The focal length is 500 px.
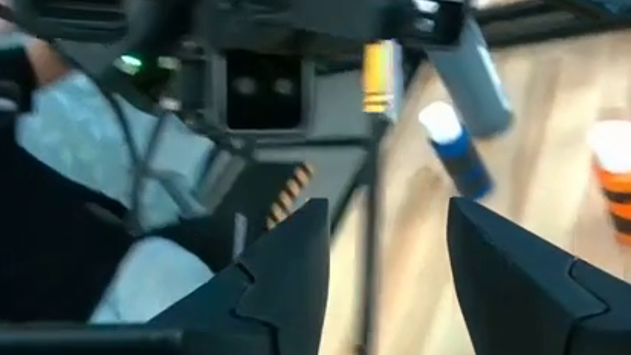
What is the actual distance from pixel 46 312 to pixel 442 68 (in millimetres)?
739

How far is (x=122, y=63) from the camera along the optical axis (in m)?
0.256

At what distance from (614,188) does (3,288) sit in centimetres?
83.3

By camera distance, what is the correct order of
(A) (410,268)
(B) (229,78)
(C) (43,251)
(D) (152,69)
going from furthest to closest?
(C) (43,251) > (A) (410,268) > (D) (152,69) > (B) (229,78)

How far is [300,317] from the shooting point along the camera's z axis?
7.6 cm

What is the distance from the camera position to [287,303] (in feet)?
0.222

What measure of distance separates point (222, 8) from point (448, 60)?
310mm

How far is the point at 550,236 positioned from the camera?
387mm

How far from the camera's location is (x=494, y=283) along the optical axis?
0.264ft

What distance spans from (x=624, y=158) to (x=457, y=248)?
256 mm

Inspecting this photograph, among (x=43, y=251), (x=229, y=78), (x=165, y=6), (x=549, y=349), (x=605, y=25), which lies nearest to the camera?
(x=549, y=349)

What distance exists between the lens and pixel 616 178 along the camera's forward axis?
0.993 ft

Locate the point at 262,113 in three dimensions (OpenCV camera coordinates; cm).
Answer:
(-2.4, -2.9, 22.8)

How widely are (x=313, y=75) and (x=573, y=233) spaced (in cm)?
26.6

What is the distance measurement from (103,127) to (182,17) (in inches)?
74.83

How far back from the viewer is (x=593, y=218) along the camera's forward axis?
1.232 feet

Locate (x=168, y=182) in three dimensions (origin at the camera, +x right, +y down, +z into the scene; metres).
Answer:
(-0.296, 0.009, 1.037)

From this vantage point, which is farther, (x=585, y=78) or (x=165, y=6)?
(x=585, y=78)

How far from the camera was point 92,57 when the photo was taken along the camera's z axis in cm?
24.7

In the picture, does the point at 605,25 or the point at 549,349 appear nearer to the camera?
the point at 549,349

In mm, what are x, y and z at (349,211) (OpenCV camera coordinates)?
(37, 36, 536)

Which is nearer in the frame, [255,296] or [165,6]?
[255,296]

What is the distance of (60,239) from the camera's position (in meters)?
0.879
